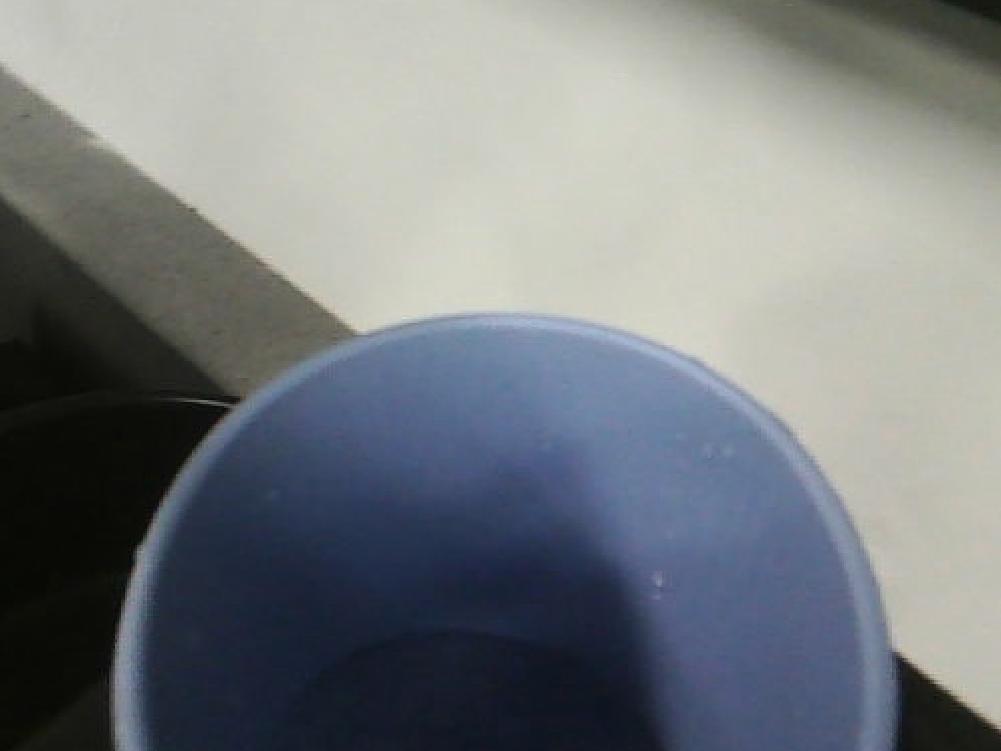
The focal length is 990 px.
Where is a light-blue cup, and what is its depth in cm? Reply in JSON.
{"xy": [519, 483], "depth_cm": 13.4}
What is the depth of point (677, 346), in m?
0.44
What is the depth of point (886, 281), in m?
0.36
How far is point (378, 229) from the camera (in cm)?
53.9
